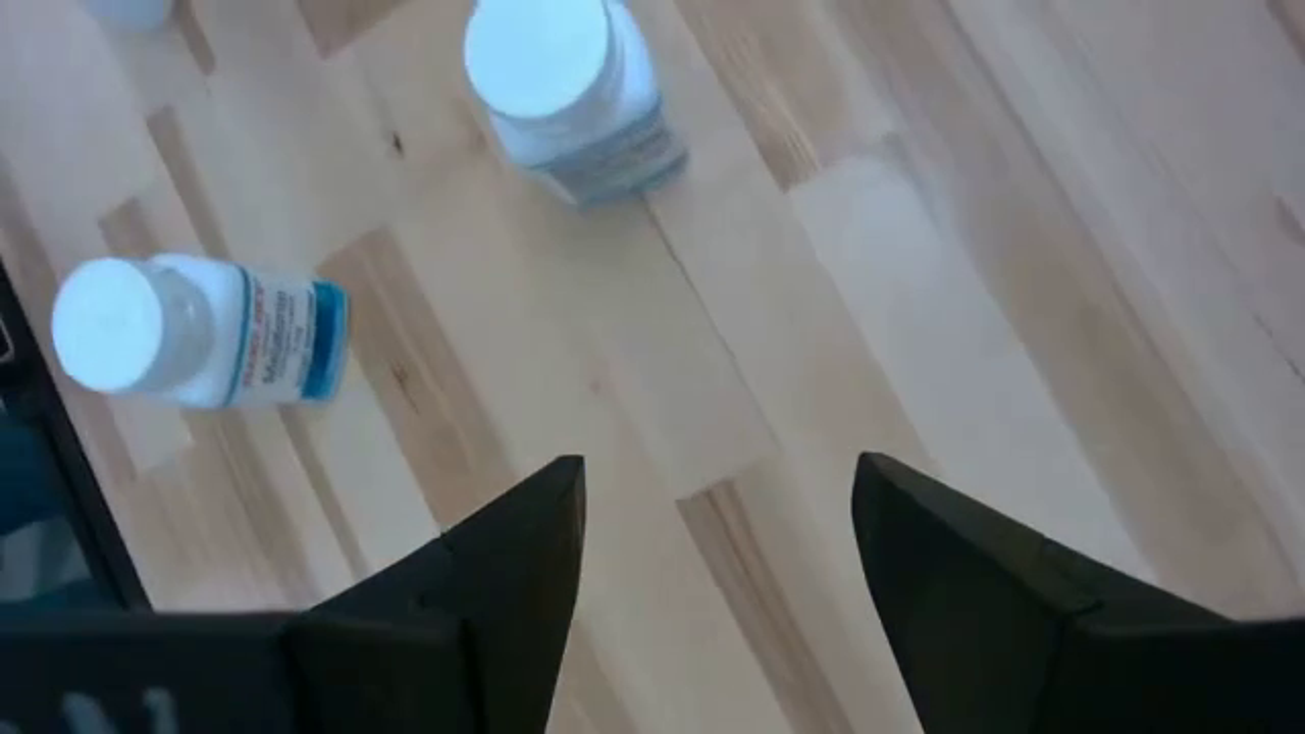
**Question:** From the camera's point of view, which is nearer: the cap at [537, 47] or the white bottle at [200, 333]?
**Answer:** The cap

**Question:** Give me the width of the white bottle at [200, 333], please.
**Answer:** 4.7 cm

